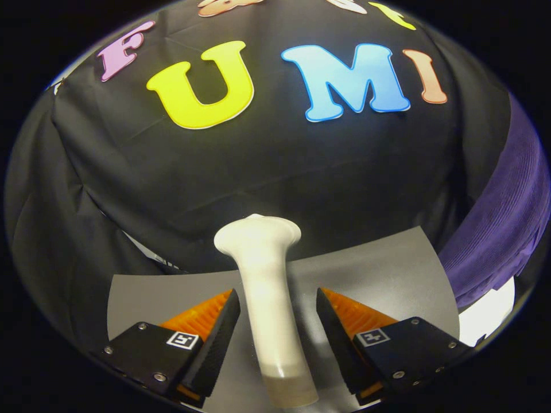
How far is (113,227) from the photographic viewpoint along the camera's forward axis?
52.7 cm

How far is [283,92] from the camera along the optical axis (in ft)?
1.44

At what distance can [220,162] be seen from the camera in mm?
552

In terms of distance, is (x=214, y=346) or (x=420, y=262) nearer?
(x=214, y=346)

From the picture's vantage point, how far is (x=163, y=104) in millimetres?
392

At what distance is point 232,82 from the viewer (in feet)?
1.32

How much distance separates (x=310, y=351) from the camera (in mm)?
135

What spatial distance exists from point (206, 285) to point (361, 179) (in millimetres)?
604

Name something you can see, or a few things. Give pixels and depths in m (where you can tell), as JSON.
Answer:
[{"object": "grey mat", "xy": [396, 269], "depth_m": 0.170}, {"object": "purple ribbed garment", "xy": [505, 212]}, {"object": "white garment steamer", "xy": [263, 252]}]

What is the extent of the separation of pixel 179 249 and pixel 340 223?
0.68m

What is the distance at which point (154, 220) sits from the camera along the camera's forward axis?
2.014 feet

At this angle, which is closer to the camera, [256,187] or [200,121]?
[200,121]

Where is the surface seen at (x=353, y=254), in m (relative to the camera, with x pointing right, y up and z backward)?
(0.092, -0.065, -0.201)

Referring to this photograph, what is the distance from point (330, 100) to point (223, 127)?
32.4 centimetres

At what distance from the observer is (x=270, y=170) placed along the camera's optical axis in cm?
59.1

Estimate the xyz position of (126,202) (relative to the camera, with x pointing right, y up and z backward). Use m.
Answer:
(-0.550, 0.023, -0.537)

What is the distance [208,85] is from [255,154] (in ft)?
0.95

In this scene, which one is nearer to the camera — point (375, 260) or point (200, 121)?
point (375, 260)
